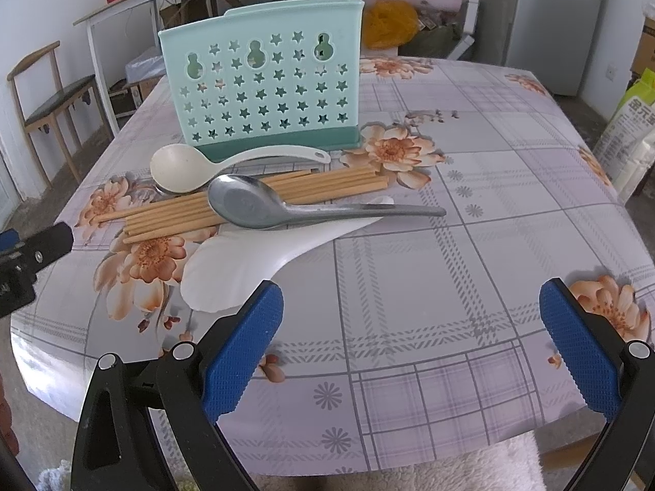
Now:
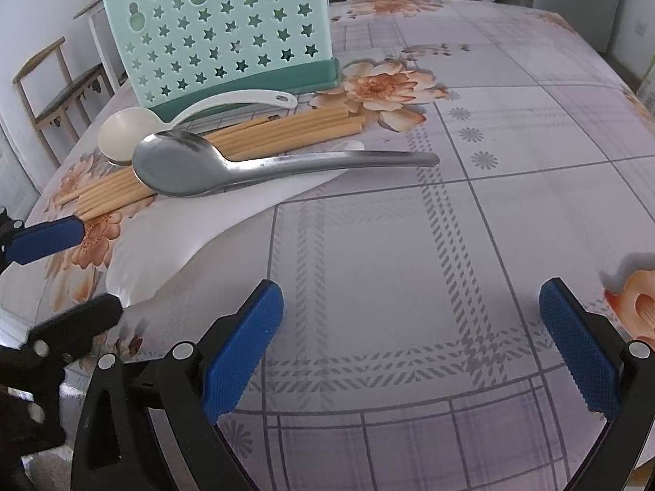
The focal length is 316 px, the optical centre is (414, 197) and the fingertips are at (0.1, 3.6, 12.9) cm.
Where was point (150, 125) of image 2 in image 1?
[198, 163]
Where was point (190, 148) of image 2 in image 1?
[256, 191]
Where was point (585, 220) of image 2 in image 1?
[542, 250]
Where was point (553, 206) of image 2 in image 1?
[521, 241]
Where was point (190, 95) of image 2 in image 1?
[235, 141]
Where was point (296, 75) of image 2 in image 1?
[328, 135]
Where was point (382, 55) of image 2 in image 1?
[390, 119]
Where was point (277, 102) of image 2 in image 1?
[315, 157]
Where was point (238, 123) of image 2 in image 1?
[285, 172]
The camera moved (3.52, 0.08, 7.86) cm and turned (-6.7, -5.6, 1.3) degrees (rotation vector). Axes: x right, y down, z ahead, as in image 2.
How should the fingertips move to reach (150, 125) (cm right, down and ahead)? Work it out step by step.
Match in image 1: (198, 163)
Lens distortion: too large to triangulate
Depth: about 18.7 cm
Right of the camera: about -21.7 cm
Down from the camera: about -5.9 cm
From the fingertips = (right, down, depth) - fingertips = (-21.7, -5.9, 18.7) - (0.1, 3.6, 12.9) = (-21.8, -9.5, 5.8) cm
Would the fingertips close on that exact spot? no
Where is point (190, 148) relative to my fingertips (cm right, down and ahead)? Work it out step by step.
Match in image 1: (256, 191)
Lens distortion: too large to triangulate
Depth: about 14.9 cm
Right of the camera: about -13.1 cm
Down from the camera: about -2.9 cm
From the fingertips = (right, down, depth) - fingertips = (-13.1, -2.9, 14.9) - (0.1, 3.6, 12.9) = (-13.2, -6.5, 2.0) cm
Would the fingertips close on that exact spot? no
